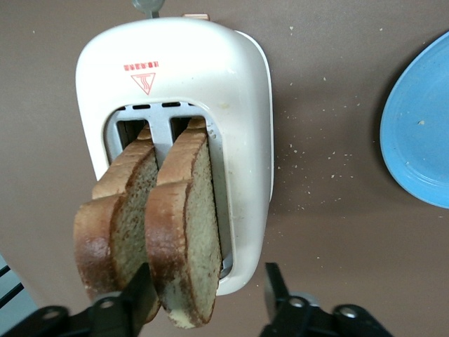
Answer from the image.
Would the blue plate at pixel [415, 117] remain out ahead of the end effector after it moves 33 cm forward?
no
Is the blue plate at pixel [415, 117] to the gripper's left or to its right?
Hmm, right.
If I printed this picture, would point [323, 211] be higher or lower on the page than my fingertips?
Point [323, 211] is higher in the picture.
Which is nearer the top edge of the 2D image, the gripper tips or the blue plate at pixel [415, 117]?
The blue plate at pixel [415, 117] is closer to the top edge than the gripper tips.
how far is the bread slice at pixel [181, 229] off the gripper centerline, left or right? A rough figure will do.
Probably 0.01 m left.
